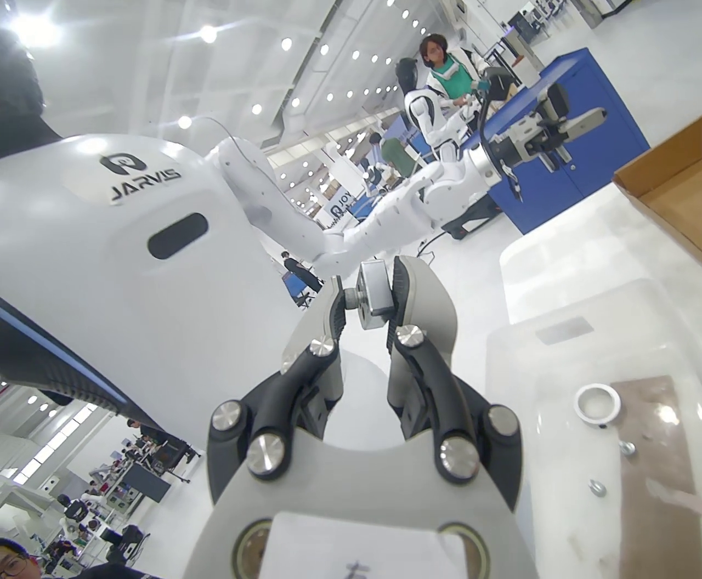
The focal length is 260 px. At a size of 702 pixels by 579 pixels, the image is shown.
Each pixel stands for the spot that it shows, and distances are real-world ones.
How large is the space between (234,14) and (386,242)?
488.6 centimetres

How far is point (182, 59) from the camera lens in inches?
129.34

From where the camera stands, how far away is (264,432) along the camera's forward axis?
6.3 cm

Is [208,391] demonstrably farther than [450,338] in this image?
Yes

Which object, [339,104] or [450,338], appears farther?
[339,104]

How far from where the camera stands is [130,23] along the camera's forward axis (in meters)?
2.544

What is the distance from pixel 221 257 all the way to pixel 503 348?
37.8 cm

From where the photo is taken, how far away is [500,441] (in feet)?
0.209

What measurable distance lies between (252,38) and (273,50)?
1.664ft

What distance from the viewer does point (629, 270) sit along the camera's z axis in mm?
379

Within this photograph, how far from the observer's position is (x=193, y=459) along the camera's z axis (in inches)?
147.76

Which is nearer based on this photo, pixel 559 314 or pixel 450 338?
pixel 450 338

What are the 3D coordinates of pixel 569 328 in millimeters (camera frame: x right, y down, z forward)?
(256, 64, 321)

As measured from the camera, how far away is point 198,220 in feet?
0.878

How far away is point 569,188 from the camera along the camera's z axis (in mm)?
1257

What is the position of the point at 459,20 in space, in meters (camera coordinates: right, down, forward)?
(2.046, -5.433, 5.287)

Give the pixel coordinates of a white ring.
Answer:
[598, 404]

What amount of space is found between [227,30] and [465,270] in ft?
15.148
